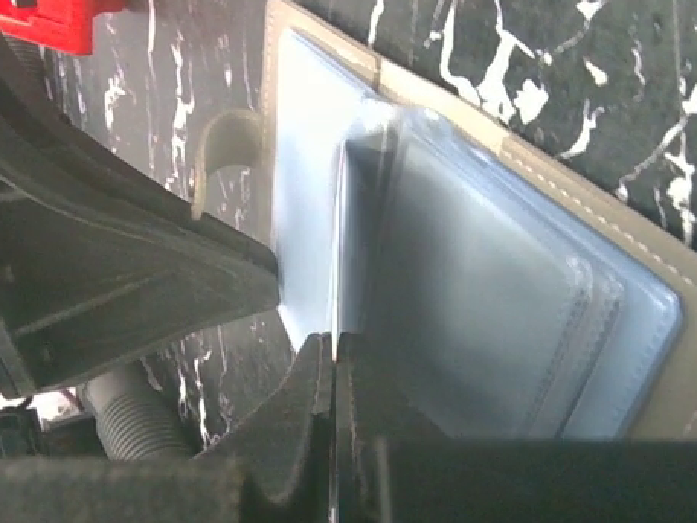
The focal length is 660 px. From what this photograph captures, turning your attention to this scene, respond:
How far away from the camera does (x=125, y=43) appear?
14.02 inches

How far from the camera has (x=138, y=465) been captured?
0.034 metres

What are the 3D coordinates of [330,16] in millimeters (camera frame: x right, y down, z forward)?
(-5, -66, 178)

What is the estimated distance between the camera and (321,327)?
0.194 m

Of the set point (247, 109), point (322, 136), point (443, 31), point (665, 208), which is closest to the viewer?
point (665, 208)

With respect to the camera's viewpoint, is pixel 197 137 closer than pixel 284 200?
No

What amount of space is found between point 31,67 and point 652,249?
24.19 inches

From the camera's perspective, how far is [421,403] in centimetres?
15.2

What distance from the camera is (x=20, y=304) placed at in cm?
18.1

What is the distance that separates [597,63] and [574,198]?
0.023 m

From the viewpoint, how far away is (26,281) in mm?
181

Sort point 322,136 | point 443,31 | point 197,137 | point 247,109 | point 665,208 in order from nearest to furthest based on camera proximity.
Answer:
point 665,208, point 443,31, point 322,136, point 247,109, point 197,137

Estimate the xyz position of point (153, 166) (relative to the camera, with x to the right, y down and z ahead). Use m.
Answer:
(-0.105, -0.051, 0.355)

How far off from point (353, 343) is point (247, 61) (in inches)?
5.28

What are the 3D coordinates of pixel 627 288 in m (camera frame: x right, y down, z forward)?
(0.044, 0.004, 0.104)

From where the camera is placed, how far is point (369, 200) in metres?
0.159

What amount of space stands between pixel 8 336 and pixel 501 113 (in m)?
0.139

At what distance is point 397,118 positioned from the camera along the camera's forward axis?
0.147 m

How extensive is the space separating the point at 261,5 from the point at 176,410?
279 millimetres

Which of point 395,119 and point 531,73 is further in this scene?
point 395,119

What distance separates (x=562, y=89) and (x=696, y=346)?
0.049 meters

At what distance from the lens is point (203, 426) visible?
365 mm

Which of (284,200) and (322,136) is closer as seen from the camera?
(322,136)
